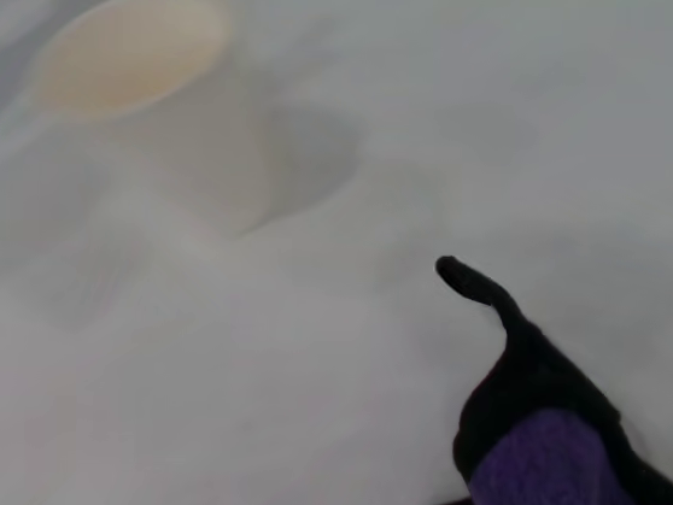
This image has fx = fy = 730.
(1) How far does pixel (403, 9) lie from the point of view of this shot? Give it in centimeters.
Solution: 35.7 cm
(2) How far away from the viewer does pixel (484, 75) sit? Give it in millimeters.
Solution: 319 mm
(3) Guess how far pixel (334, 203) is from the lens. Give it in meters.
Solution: 0.294 m
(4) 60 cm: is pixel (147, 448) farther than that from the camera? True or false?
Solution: false
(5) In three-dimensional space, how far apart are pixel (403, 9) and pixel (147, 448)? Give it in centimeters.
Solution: 23.5 cm
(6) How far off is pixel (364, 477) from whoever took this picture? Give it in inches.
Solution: 9.0 in
